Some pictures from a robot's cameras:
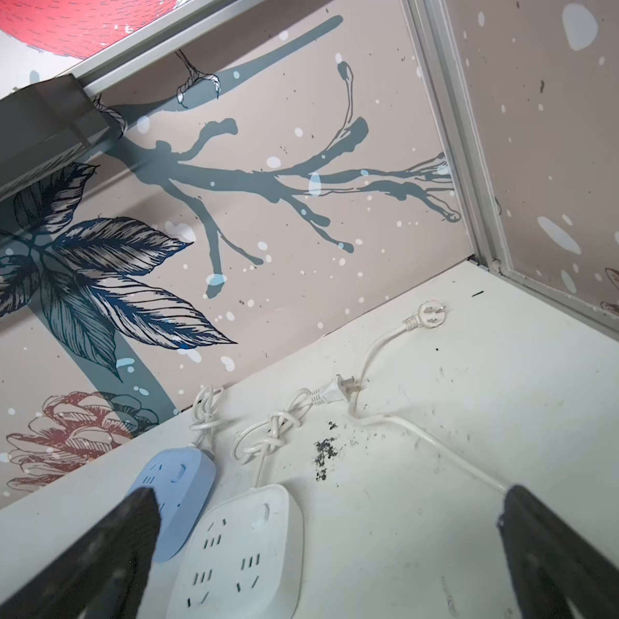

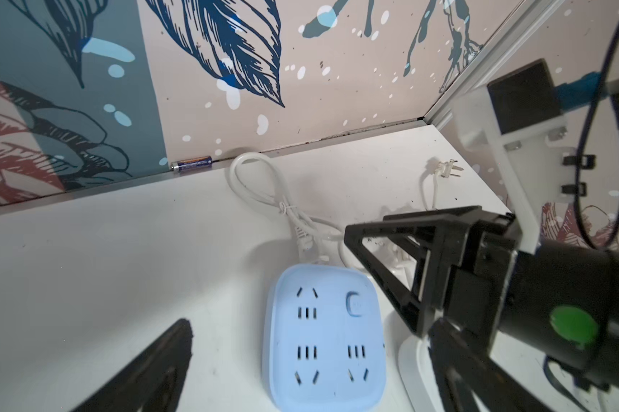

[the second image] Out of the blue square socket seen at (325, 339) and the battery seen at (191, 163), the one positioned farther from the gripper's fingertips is the battery.
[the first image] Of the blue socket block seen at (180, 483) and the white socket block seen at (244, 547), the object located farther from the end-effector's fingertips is the blue socket block.
